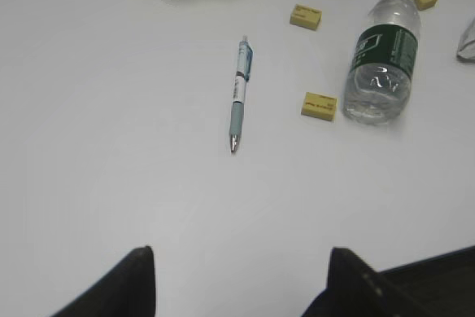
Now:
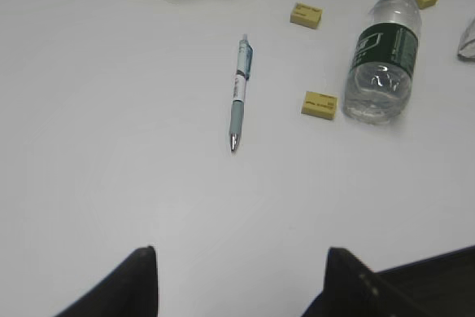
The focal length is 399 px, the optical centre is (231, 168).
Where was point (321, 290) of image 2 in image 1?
[323, 290]
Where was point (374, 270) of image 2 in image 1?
[377, 270]
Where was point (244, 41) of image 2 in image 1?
[244, 42]
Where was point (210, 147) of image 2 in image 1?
[210, 148]
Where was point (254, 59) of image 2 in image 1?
[254, 60]
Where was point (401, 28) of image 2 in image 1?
[400, 30]
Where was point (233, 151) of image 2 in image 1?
[233, 152]
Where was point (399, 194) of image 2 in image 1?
[399, 195]
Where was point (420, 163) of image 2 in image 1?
[420, 164]
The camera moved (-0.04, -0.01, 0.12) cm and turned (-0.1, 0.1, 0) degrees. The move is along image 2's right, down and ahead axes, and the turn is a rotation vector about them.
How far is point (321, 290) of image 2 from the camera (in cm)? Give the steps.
Same point in image 1: (323, 290)
Lens distortion: small
Corrected for the turn = (323, 290) rotated by (0.1, -0.1, 0) degrees = (322, 289)
Parallax in x = 322 - 321 = 1 px, too small to triangulate
Depth ≈ 32.8 cm
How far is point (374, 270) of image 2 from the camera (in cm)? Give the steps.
Same point in image 1: (377, 270)
Lens distortion: small
Corrected for the turn = (377, 270) rotated by (0.1, -0.1, 0) degrees = (376, 269)
Parallax in x = 376 - 374 = 2 px, too small to triangulate
Depth ≈ 33.7 cm
